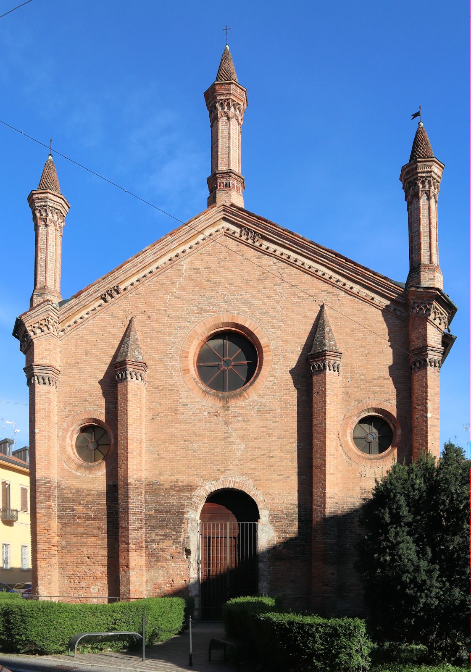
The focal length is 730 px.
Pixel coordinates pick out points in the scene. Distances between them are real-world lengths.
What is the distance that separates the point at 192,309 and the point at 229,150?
5415 mm

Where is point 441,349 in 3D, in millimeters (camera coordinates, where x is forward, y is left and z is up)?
(18719, -5304, -341)

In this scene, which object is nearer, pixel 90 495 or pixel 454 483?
pixel 454 483

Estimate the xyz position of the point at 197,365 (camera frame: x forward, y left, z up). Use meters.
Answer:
(20.48, 1.08, -0.82)

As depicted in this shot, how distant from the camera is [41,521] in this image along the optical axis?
19.4 m

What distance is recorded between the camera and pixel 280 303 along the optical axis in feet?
66.0

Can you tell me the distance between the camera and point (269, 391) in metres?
19.5

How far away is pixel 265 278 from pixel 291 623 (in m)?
10.2

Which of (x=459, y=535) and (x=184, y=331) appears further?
(x=184, y=331)

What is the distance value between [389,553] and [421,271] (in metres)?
8.39

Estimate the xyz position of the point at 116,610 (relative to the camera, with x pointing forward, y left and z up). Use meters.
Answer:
(15.68, 2.57, -5.92)

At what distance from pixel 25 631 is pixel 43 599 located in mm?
3523

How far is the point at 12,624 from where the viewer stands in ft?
50.6

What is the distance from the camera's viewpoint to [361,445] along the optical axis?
19.0 meters

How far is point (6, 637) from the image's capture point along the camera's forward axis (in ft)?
50.8

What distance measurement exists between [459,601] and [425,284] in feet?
28.7

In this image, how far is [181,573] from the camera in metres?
18.8

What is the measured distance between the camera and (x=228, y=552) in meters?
19.0

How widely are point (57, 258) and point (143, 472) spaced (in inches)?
268

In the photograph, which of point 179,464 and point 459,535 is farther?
point 179,464

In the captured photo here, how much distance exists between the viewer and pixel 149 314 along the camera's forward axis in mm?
20688
